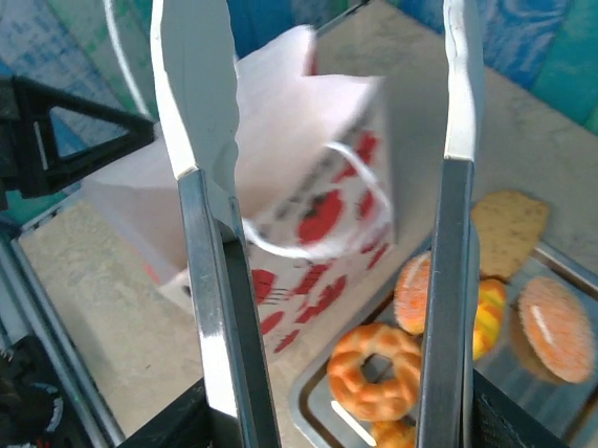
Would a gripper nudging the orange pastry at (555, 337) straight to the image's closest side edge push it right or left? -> right
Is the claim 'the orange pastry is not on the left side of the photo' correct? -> yes
